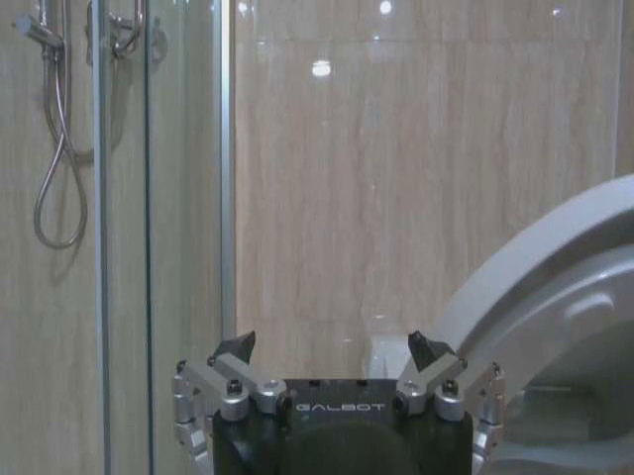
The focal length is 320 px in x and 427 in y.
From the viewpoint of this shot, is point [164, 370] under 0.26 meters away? nope
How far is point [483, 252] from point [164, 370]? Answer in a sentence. The distance from point [483, 252] to point [164, 370] is 790 millimeters.
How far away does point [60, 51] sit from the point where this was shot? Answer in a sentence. Point [60, 51] has a depth from the camera of 872 millimeters.
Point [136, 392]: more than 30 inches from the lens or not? nope
